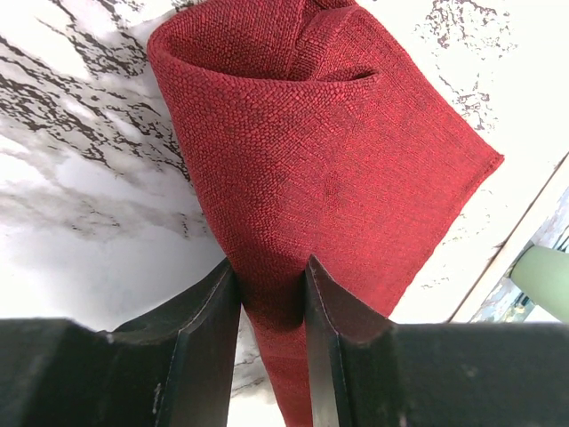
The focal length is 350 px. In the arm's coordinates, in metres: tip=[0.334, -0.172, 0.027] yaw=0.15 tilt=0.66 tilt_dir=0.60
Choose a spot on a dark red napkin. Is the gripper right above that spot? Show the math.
Dark red napkin: pixel (323, 149)
Going straight down, the gripper lands at: (271, 261)
Gap right in the picture: about 0.016 m
Gap up in the picture: about 0.051 m
Picture right, in the arm's axes = (cos(yaw), sin(yaw)) = (cos(0.15), sin(0.15)) = (0.989, 0.149)
Picture up, in the arm's axes = (-sin(yaw), cos(yaw)) = (-0.149, 0.989)
Move = gap right * picture right + gap up * picture up = 0.016 * (0.989, 0.149) + 0.051 * (-0.149, 0.989) = (0.008, 0.053) m
Target = tip + move = (0.334, -0.172) + (0.008, 0.053) = (0.342, -0.119) m
Distance to move = sqrt(0.008^2 + 0.053^2) = 0.054 m
Lined up (within 0.02 m)? 0.054 >= 0.02, so no
